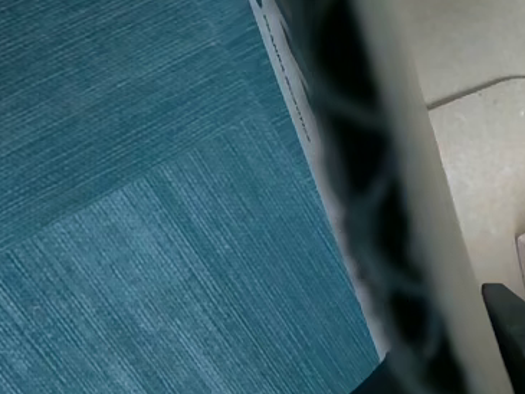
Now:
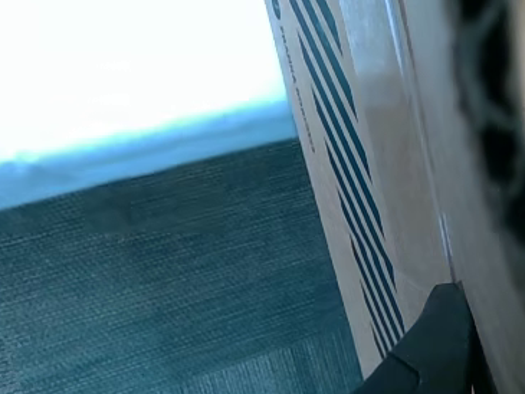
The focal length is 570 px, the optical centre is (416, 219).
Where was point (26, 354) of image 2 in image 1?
out of view
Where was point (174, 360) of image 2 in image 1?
[16, 214]
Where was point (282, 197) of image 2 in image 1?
[88, 14]
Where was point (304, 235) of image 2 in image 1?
[126, 53]
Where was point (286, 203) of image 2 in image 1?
[95, 20]
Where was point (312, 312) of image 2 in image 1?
[160, 138]
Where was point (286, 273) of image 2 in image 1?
[117, 100]
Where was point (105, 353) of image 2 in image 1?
out of view
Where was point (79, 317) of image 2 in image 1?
out of view
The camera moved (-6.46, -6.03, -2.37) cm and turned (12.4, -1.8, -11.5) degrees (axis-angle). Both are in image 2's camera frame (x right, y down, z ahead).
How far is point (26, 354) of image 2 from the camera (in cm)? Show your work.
Same point in image 1: out of view, so can't triangulate
Depth by eye ~ 30.3 cm
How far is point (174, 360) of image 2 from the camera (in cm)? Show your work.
Same point in image 1: (16, 214)
Lens distortion: small
Corrected for the turn = (16, 214) rotated by (-12.4, 1.8, 11.5) degrees = (36, 259)
Parallax in x = 36 - 174 = -138 px
Pixels from centre = 36 - 416 = -380 px
Depth = (focal length * move right - pixels from centre * move ahead) / parallax = (570 * (-6.46) - (-380) * (-2.37)) / (-138) = (-3682.2 - 900.6) / (-138) = -4582.8 / (-138) = 33.2 cm
